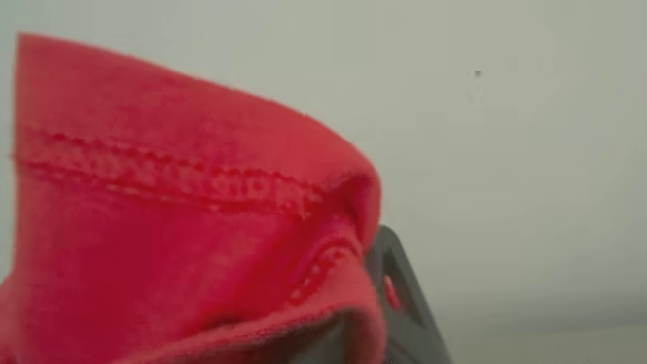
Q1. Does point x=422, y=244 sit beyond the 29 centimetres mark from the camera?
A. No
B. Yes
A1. B

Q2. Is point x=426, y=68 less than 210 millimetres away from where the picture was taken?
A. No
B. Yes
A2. A

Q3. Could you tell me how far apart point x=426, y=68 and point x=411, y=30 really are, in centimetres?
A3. 3.1 centimetres

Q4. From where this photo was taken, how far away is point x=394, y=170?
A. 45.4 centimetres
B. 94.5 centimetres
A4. A

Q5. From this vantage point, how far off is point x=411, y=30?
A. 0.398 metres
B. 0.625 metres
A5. A

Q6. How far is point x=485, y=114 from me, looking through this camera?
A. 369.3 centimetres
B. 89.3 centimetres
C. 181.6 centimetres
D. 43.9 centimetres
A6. D

